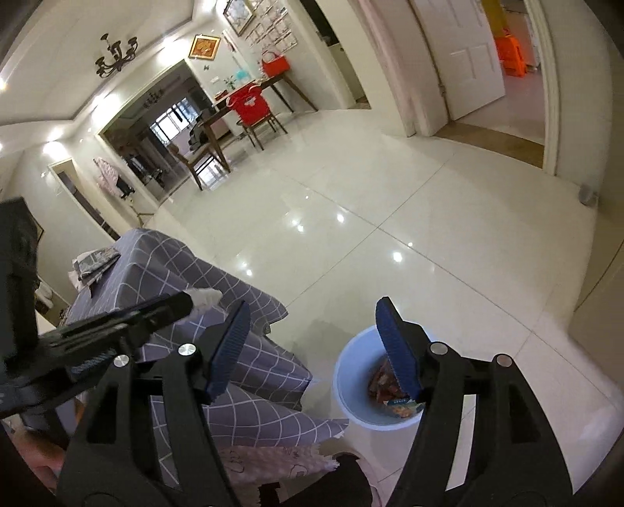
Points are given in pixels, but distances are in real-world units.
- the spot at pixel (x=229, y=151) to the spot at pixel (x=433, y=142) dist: 3.31 m
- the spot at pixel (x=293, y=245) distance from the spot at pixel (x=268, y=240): 0.21 m
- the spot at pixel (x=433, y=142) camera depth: 1.30 m
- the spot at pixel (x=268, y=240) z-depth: 1.39 m
